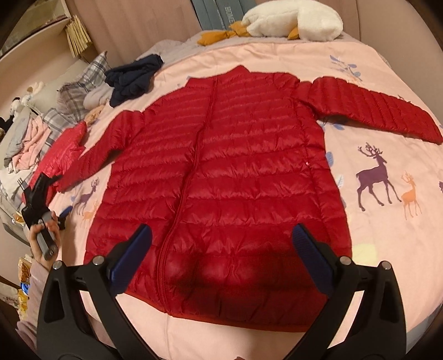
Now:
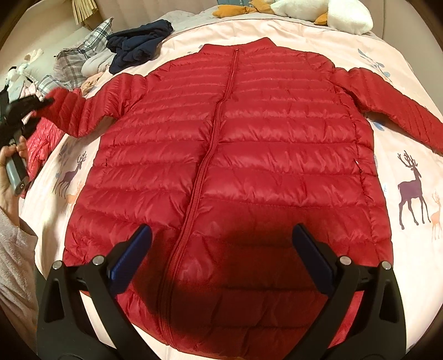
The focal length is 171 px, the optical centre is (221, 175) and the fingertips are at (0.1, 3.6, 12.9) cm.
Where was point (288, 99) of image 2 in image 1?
[250, 121]
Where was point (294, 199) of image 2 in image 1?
[249, 195]
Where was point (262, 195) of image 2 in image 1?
[226, 194]
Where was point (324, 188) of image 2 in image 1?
[274, 185]
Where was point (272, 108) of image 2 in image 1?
[237, 131]
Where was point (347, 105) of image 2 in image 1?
[301, 116]
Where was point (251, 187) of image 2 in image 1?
[219, 190]
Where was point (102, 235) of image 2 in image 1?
[119, 234]
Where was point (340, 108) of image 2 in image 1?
[293, 120]
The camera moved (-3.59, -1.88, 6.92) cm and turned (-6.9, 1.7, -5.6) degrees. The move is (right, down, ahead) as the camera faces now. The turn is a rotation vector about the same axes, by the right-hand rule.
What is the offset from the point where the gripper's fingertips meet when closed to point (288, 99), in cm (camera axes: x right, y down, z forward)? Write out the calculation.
Same point in image 1: (250, 121)
Lens distortion: too large to triangulate
Depth ≈ 19.7 cm
Right of the camera ≈ 8.9 cm
Down from the camera ≈ -10.1 cm
From the fingertips = (right, down, depth) - fingertips = (8.9, -10.1, 19.7) - (0.1, 3.6, 12.9) = (8.8, -13.7, 6.8) cm
Is that point where the fingertips would close? no
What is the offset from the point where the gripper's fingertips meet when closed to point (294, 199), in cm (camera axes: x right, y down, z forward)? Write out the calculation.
Same point in image 1: (249, 195)
Lens distortion: too large to triangulate
Depth ≈ 13.5 cm
Right of the camera ≈ 6.2 cm
Down from the camera ≈ 2.0 cm
From the fingertips = (right, down, depth) - fingertips = (6.2, 2.0, 13.5) - (0.1, 3.6, 12.9) = (6.1, -1.6, 0.6) cm
Is that point where the fingertips would close? no
